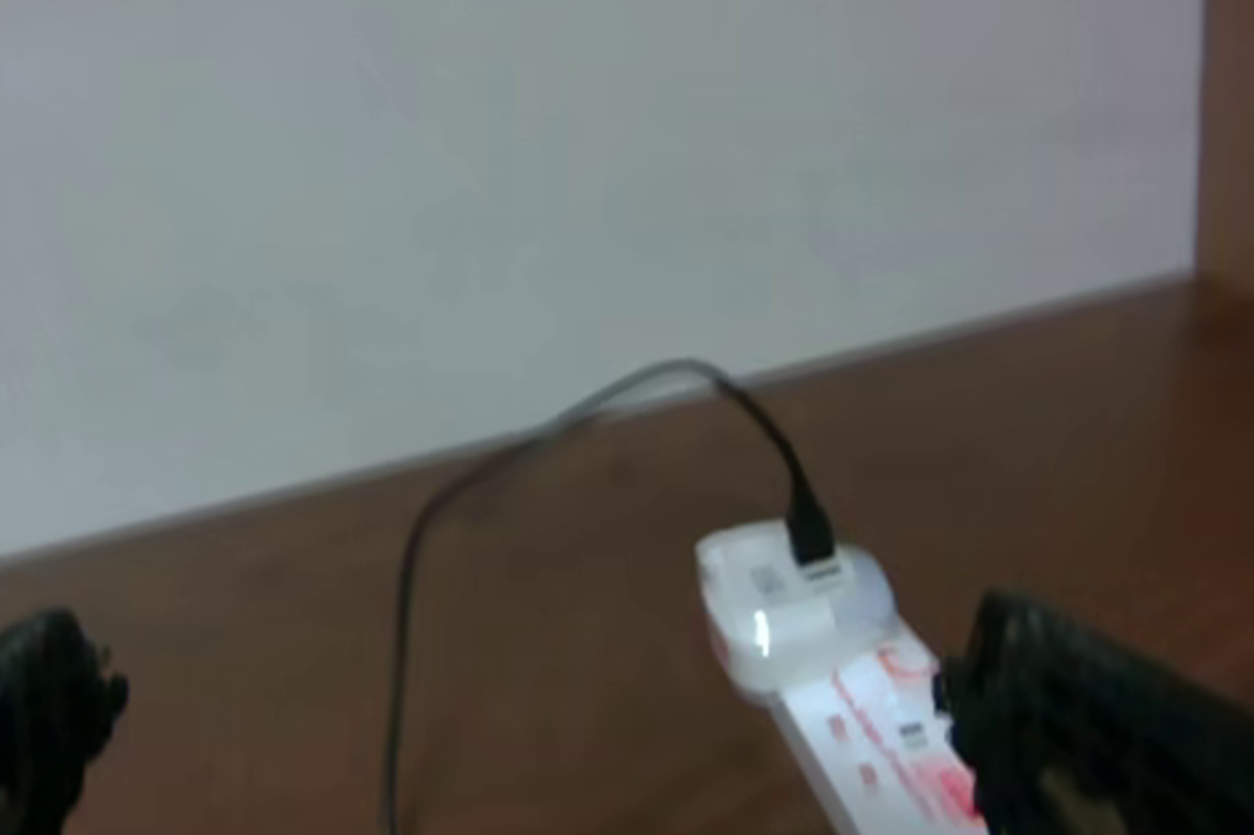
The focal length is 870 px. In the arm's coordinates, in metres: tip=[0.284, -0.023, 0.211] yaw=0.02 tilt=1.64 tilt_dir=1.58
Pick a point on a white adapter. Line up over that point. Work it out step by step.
White adapter: at (796, 617)
Going straight down, the gripper lands: below the picture
Offset right in the picture ≈ 0.072 m
Offset up in the picture ≈ 0.196 m
Picture right, in the arm's axes = (cos(yaw), sin(yaw)) = (cos(0.02), sin(0.02)) = (1.000, 0.020)
Picture up, in the arm's axes = (-sin(yaw), cos(yaw)) = (-0.020, 1.000)
Move = offset right * picture right + offset up * picture up = 0.072 * (1.000, 0.020) + 0.196 * (-0.020, 1.000) = (0.068, 0.197) m
Target = tip + move = (0.284, -0.023) + (0.068, 0.197) = (0.352, 0.174) m
Length of the move = sqrt(0.068^2 + 0.197^2) = 0.208 m
Already lined up (within 0.02 m)? 0.208 >= 0.02, so no
